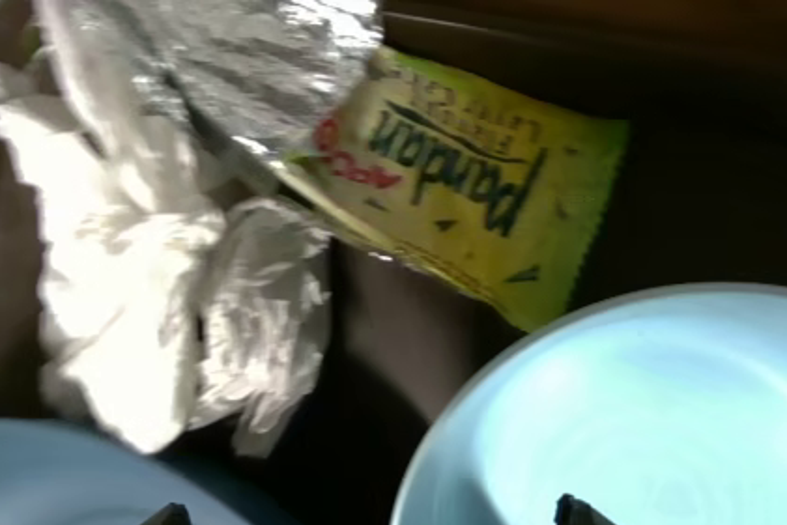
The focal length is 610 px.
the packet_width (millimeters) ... 68
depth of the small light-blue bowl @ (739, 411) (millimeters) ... 146
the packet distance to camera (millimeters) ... 146
